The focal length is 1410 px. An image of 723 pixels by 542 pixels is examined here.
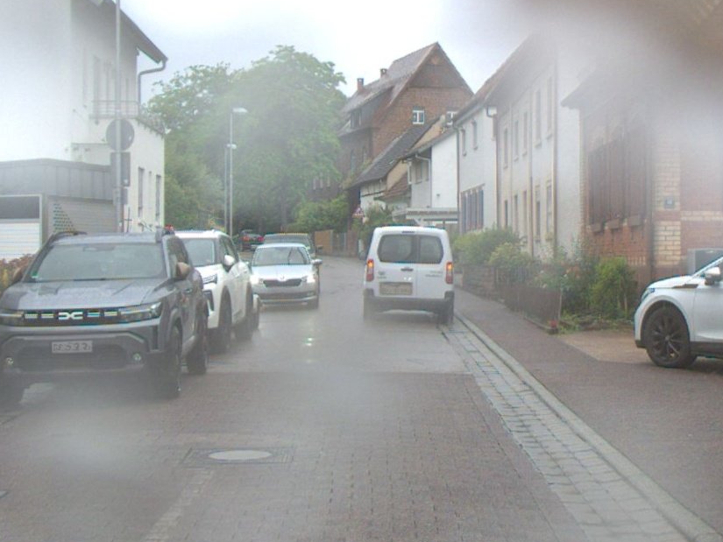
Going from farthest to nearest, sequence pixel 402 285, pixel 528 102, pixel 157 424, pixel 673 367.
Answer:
1. pixel 528 102
2. pixel 402 285
3. pixel 673 367
4. pixel 157 424

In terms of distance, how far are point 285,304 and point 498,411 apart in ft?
63.4

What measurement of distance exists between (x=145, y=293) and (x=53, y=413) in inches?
54.5

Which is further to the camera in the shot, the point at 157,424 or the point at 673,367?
the point at 673,367

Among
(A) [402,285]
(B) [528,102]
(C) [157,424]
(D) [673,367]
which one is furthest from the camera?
(B) [528,102]

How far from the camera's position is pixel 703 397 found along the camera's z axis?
14285 mm

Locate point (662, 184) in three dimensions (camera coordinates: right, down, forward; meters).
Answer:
(5.04, -1.38, 23.59)

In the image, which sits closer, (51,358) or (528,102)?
(51,358)

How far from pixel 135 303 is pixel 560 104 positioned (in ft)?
79.8

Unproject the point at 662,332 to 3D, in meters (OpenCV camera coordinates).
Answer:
(3.65, 0.71, 17.08)

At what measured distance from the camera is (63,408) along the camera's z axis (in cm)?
1420

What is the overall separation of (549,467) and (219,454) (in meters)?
2.47

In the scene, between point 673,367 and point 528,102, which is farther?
point 528,102

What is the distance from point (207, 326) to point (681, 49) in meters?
10.9

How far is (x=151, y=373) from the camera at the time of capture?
13.5 meters

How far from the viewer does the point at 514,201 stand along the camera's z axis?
4818cm

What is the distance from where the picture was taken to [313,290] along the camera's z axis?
32470mm

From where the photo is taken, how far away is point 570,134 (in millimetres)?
36376

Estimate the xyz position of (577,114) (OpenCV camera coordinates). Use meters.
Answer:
(5.60, -3.87, 36.42)

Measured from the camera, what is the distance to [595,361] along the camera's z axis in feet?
59.0

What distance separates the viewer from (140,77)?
1810 inches

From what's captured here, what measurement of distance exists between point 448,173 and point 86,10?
43.2 metres

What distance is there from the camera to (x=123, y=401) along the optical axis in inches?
567
